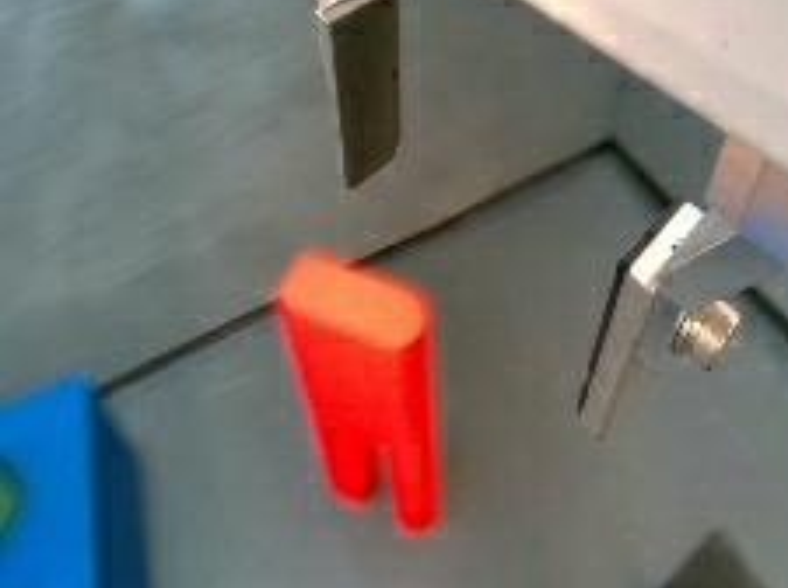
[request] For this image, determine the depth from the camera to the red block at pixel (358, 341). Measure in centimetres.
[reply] 18.0cm
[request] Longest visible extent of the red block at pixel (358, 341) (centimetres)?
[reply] 9.7cm
